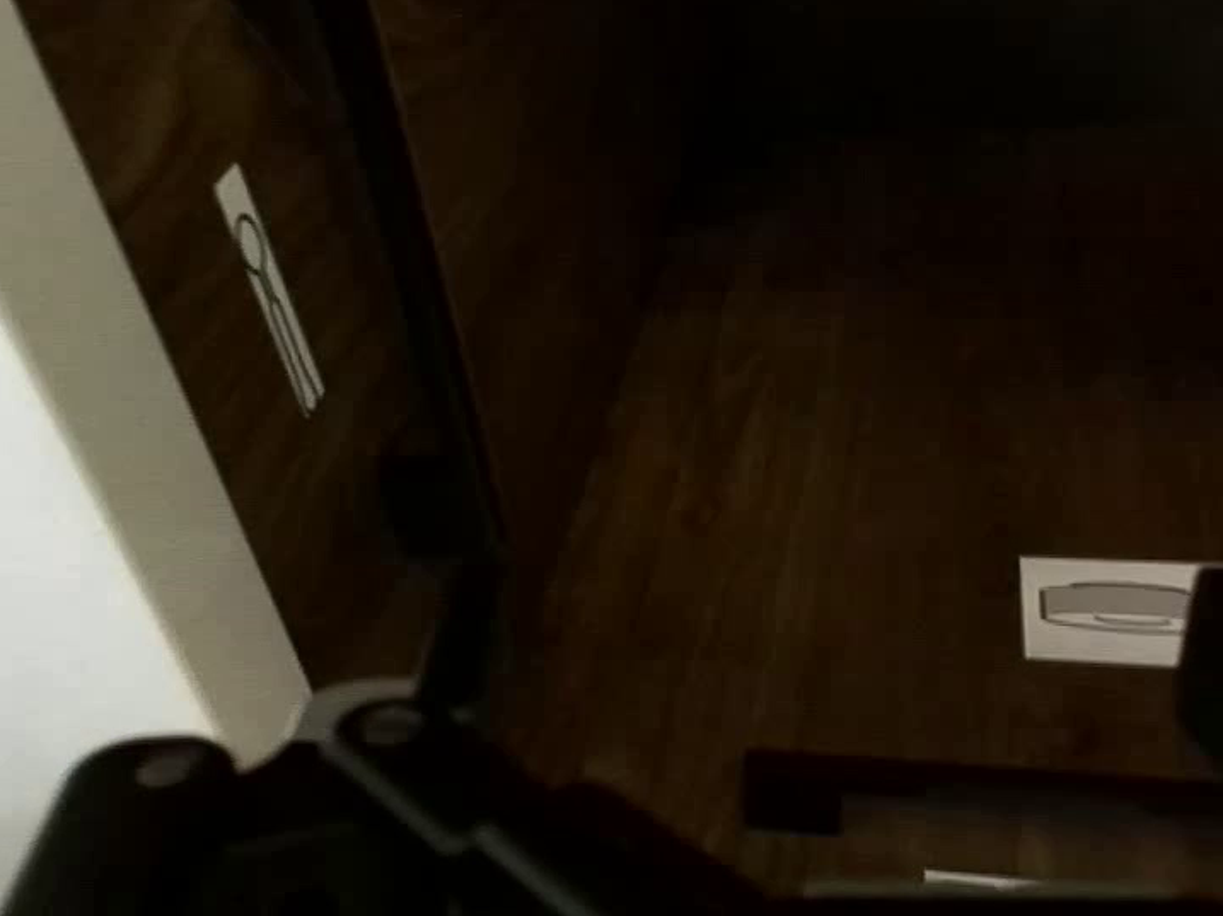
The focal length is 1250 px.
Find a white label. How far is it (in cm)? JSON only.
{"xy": [231, 190], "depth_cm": 30.8}
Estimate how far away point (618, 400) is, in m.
0.727
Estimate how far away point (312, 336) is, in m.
0.349
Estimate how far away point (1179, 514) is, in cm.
58.7
